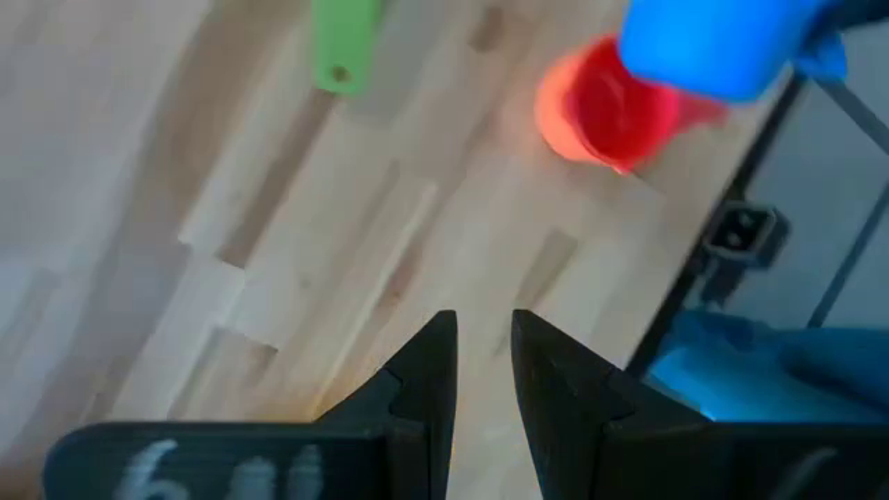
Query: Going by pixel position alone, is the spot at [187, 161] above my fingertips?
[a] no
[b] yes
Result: [b]
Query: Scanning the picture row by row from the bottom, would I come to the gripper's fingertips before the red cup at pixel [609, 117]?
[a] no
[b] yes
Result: [b]
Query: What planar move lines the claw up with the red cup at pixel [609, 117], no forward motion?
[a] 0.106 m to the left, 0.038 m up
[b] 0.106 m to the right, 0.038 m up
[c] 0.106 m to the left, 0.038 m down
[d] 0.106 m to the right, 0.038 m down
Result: [b]
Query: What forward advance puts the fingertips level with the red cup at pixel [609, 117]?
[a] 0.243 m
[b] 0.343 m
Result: [a]
